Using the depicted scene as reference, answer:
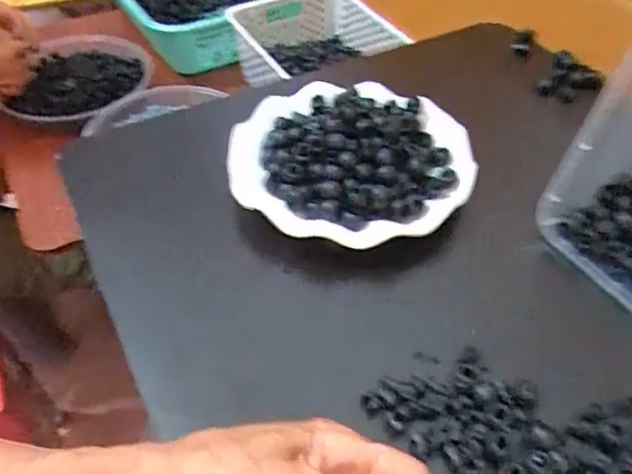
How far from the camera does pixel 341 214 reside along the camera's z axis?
1.241 feet

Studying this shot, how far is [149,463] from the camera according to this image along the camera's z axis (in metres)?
0.240

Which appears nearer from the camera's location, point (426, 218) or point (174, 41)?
point (426, 218)

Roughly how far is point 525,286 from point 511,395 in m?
0.125

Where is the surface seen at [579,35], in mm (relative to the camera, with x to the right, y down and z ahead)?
(427, -327, 867)

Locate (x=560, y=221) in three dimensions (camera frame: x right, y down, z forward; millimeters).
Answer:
(176, -11, 384)

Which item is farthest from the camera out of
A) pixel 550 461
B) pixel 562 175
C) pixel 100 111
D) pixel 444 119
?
pixel 100 111

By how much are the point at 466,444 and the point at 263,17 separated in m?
0.812

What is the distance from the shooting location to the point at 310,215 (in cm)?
38.4

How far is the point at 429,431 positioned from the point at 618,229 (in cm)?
19.5

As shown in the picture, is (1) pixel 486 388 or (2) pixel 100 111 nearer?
(1) pixel 486 388

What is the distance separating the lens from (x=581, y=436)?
289mm

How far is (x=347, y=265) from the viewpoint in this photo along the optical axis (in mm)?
387

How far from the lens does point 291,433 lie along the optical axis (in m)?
0.242

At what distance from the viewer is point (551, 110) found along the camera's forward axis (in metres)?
0.514

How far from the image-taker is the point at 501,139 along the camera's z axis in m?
0.556

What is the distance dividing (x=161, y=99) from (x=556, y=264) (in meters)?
0.630

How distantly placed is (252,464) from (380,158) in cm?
23.3

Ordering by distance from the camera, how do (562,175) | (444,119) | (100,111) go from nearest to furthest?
(562,175)
(444,119)
(100,111)

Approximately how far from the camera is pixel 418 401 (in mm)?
302

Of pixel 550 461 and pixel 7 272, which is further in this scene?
pixel 7 272

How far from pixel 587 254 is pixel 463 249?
83 millimetres

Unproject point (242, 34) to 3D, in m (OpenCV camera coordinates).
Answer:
(-0.112, -0.311, 0.834)
